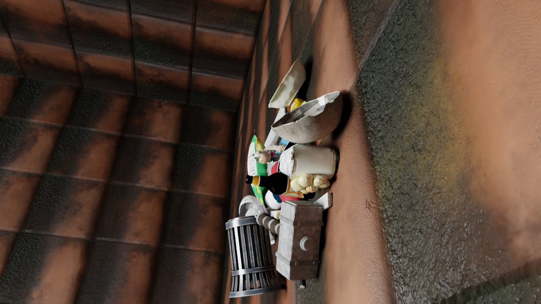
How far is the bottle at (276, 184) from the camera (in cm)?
102.2
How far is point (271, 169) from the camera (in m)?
1.240
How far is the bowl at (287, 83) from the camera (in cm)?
128.7
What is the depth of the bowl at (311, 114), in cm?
90.8
